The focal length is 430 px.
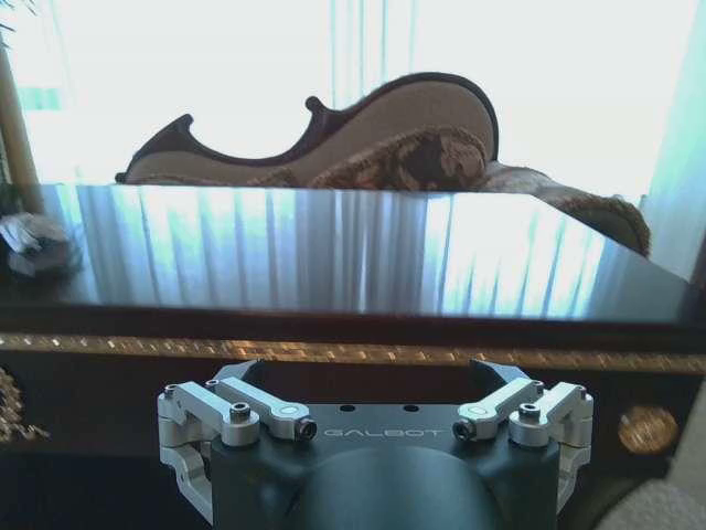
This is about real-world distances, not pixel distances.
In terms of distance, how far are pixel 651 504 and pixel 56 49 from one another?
3140 millimetres

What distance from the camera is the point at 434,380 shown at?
0.33 meters

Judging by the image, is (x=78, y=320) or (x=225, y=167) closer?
(x=78, y=320)

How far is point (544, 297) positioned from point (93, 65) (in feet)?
8.88

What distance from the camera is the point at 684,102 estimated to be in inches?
70.98

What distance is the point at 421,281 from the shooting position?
375 mm

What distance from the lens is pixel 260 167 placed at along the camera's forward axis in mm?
1860

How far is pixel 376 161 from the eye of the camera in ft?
5.39

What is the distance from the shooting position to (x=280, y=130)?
2089 mm

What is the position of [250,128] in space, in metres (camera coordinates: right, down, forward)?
(-0.469, -0.680, 2.100)

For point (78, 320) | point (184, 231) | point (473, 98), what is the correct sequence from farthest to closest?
point (473, 98) > point (184, 231) > point (78, 320)

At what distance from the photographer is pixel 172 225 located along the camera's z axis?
512mm

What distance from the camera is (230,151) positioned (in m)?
1.92

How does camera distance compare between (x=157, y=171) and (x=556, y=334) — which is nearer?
(x=556, y=334)

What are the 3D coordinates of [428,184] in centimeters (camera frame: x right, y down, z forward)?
(30.1, -30.7, 159.5)

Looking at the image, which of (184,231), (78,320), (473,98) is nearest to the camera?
(78,320)

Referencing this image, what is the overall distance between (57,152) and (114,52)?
672 mm

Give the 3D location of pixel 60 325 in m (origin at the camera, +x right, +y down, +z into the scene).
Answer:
(-0.210, 0.042, 0.314)

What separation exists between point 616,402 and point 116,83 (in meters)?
2.70

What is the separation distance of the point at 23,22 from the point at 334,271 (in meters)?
2.79

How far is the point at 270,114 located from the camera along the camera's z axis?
6.974 ft

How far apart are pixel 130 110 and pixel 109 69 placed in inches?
8.96

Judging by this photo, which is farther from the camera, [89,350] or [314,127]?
[314,127]
